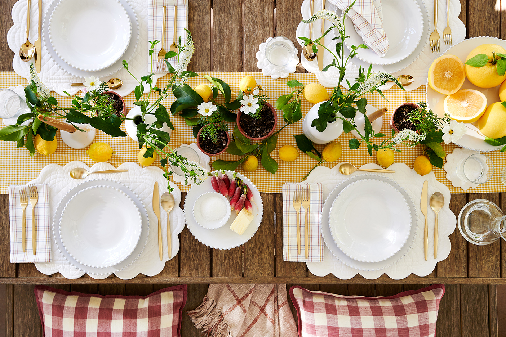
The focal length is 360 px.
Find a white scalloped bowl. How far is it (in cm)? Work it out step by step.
Position in the image: (370, 220)
Edges: (362, 180), (378, 261)
Size in pixels = sqrt((378 - 362)**2 + (261 - 180)**2) = 83 px
Physical size ~ 24.2 cm
Distance = focal length * physical size / size in pixels = 360 * 24.2 / 83 = 105.0 cm
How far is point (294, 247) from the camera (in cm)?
104.0
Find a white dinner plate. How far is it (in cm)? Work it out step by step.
Position in the image: (135, 250)
Edges: (60, 202), (141, 252)
Size in pixels = sqrt((141 - 60)**2 + (252 - 202)**2) = 95 px
Physical size ~ 27.8 cm
Distance = focal length * physical size / size in pixels = 360 * 27.8 / 95 = 105.3 cm
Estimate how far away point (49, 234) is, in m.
1.041
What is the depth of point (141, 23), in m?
1.076
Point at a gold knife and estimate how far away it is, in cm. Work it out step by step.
Position in the image: (425, 215)
Edges: (424, 181), (426, 260)
Size in pixels = sqrt((426 - 424)**2 + (260 - 181)**2) = 79 px
Physical size ~ 23.2 cm
Distance = focal length * physical size / size in pixels = 360 * 23.2 / 79 = 105.7 cm
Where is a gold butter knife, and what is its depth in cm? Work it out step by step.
Position in the image: (158, 215)
Edges: (155, 182), (161, 260)
Size in pixels = sqrt((161 - 155)**2 + (260 - 182)**2) = 78 px
Physical size ~ 22.9 cm
Distance = focal length * physical size / size in pixels = 360 * 22.9 / 78 = 105.7 cm
